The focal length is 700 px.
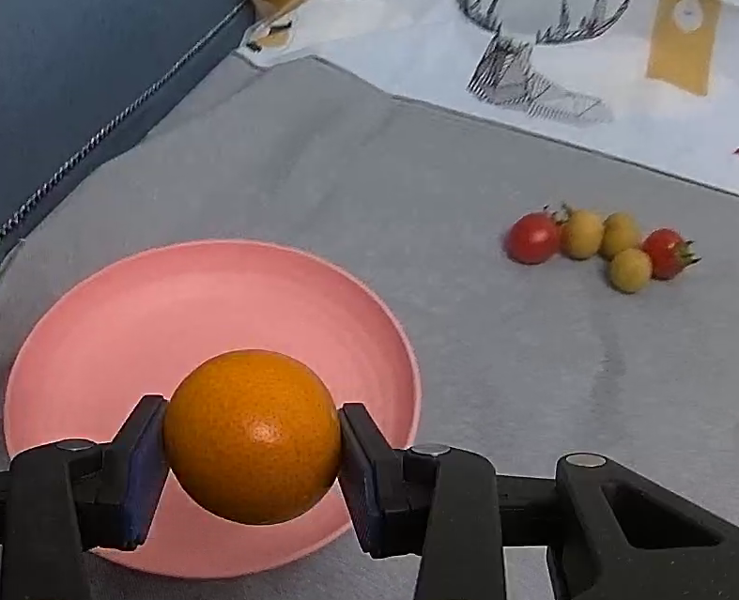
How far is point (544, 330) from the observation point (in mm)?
393

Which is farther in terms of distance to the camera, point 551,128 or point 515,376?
point 551,128

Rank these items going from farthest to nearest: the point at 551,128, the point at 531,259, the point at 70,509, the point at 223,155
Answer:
the point at 551,128, the point at 223,155, the point at 531,259, the point at 70,509

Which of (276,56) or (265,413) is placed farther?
(276,56)

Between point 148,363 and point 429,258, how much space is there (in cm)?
17.9

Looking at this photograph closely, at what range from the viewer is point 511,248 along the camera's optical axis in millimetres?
433

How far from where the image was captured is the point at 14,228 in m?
0.382

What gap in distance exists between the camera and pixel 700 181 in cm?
49.2

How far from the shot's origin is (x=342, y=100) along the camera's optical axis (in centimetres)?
53.5

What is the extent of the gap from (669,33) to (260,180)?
40.4cm

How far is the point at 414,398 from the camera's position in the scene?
1.059ft

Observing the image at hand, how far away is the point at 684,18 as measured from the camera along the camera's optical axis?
565mm

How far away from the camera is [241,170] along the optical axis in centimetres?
46.6

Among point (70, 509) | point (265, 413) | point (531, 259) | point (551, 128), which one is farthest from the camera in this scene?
point (551, 128)

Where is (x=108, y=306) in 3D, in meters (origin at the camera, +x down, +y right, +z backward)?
(0.004, -0.140, -0.361)

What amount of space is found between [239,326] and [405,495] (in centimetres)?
27.9

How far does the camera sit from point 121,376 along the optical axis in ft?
1.118

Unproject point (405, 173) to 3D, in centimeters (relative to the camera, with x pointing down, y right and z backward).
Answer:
(-8.7, 2.6, -48.5)

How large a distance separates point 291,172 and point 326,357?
16.7 centimetres

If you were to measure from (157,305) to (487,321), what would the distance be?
0.604 feet

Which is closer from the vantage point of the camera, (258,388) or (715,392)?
(258,388)

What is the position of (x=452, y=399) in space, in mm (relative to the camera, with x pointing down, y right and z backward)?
(51, 43, -358)

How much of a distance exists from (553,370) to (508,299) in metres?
0.056
